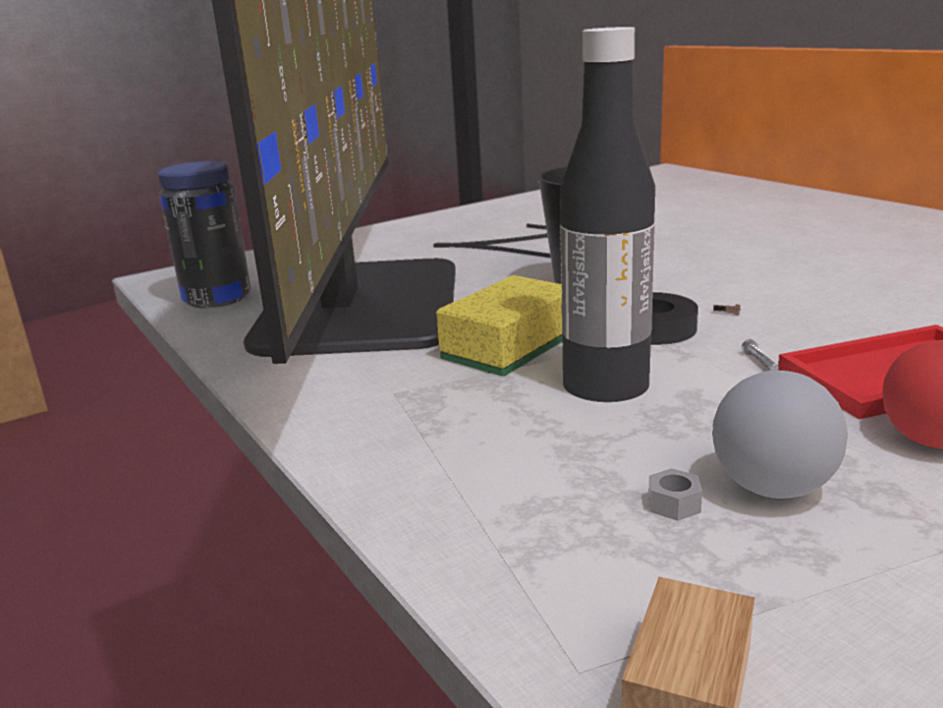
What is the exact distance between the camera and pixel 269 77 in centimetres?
45.2

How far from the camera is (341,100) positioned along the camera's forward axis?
68.0 cm

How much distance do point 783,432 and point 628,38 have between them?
0.24 metres

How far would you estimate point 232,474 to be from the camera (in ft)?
6.04

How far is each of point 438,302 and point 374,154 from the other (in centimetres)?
23.1

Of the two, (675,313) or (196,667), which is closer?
(675,313)

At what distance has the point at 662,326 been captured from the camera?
2.069ft

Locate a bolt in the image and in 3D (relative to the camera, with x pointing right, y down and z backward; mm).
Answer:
(754, 351), at (205, -2, -599)

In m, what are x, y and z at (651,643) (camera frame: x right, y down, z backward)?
(0.068, 0.108, -0.311)

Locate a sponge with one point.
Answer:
[502,324]

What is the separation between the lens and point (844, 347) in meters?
0.59

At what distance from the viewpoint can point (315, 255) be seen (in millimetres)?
549

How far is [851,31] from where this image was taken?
279.7 centimetres

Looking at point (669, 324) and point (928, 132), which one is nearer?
point (669, 324)

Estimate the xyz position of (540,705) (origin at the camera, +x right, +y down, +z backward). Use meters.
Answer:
(0.027, 0.137, -0.323)

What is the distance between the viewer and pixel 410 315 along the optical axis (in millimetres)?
702

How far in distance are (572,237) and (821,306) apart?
28.8 centimetres

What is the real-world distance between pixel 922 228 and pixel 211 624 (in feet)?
3.94

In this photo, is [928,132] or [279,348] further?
[928,132]
